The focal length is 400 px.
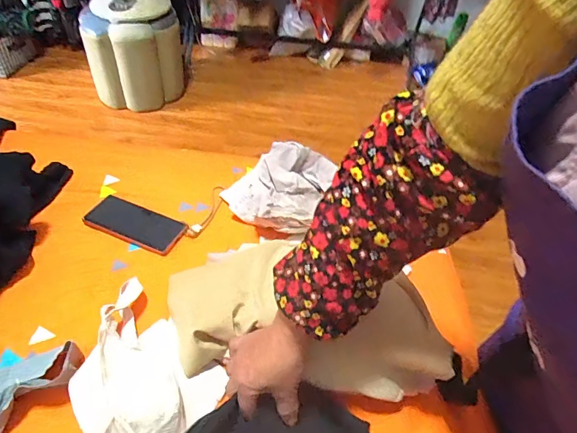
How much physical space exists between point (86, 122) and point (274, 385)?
1.506 metres

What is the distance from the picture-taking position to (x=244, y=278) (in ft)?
1.757

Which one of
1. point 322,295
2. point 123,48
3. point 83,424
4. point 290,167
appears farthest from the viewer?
point 123,48

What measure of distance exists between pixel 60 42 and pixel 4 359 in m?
1.840

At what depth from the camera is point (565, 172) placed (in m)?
0.202

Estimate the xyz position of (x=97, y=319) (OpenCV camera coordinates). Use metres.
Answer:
(-0.258, 0.139, 0.521)

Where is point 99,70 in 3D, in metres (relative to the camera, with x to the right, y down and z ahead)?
(-0.772, -0.596, 1.575)

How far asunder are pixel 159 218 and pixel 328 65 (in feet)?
5.542

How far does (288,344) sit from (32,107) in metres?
1.673

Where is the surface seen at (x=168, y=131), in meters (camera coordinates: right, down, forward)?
(-0.477, -0.335, 1.551)

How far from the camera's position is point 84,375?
0.430 meters

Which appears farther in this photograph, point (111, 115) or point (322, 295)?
point (111, 115)

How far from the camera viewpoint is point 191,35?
197.2 cm

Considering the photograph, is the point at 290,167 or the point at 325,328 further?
the point at 290,167

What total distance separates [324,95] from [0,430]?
69.14 inches

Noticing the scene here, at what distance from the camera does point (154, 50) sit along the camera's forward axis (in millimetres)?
1618

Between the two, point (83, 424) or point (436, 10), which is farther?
point (436, 10)

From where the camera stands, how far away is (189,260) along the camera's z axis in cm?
61.8

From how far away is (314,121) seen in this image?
1.779m

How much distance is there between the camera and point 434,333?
45.2cm

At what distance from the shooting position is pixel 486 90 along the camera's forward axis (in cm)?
24.6

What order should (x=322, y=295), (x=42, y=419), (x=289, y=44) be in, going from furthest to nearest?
1. (x=289, y=44)
2. (x=42, y=419)
3. (x=322, y=295)

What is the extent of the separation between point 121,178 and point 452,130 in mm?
601
